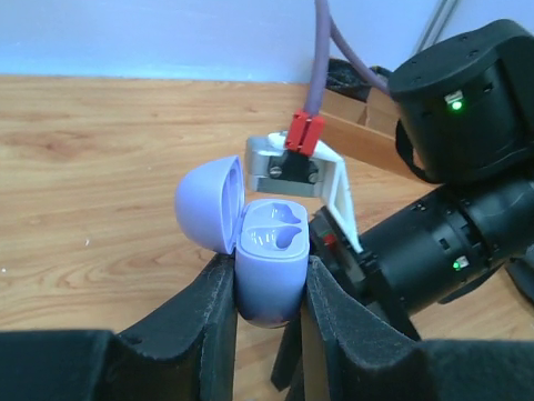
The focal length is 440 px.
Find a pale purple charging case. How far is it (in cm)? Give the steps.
Position in the image: (267, 230)
Opposite edges: (205, 165), (300, 300)
Span in pixels = √((300 - 205)² + (300 - 165)²) = 165 px
Real span ≈ 4.6 cm
Depth = focal length × real span / span in pixels = 440 × 4.6 / 165 = 12.3 cm
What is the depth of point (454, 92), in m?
0.20
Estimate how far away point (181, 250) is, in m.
0.39
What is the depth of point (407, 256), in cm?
23.3
